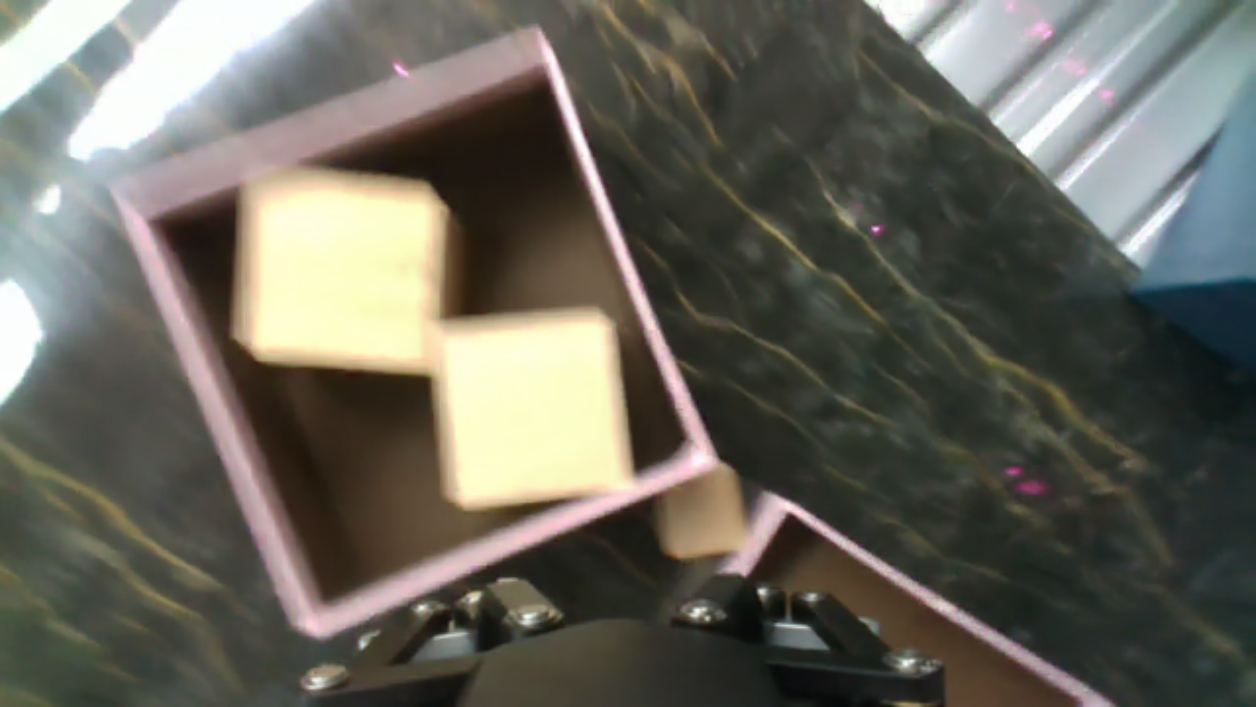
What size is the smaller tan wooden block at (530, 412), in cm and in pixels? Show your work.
Physical size ~ 6.3 cm
Opposite edges: (518, 316), (541, 499)
Size in the image = sqrt((541 - 518)**2 + (499 - 316)**2) = 184 px
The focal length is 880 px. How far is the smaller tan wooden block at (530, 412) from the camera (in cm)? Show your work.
Depth = focal length * physical size / size in the image = 880 * 6.3 / 184 = 30.1 cm
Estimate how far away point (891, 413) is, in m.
0.37
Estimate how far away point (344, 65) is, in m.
0.36
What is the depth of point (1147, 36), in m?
0.38
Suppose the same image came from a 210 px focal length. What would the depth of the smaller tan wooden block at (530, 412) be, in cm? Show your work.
Depth = focal length * physical size / size in the image = 210 * 6.3 / 184 = 7.2 cm
